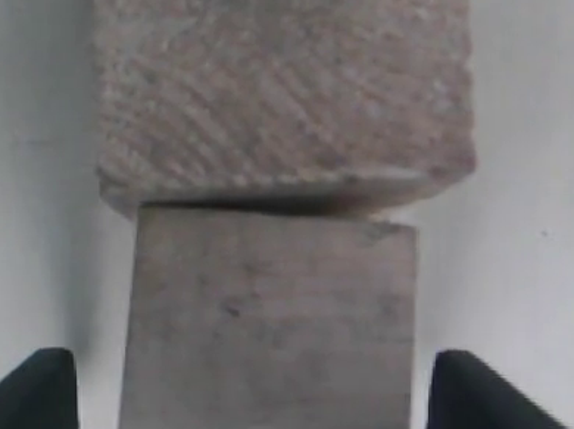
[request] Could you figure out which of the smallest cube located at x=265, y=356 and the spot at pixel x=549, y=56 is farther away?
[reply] spot at pixel x=549, y=56
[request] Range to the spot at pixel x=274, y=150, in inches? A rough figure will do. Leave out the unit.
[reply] 4
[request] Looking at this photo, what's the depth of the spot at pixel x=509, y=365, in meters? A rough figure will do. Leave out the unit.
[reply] 0.14
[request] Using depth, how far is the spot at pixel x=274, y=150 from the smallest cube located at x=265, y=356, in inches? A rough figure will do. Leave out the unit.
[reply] 1
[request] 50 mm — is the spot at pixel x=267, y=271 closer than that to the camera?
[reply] nope
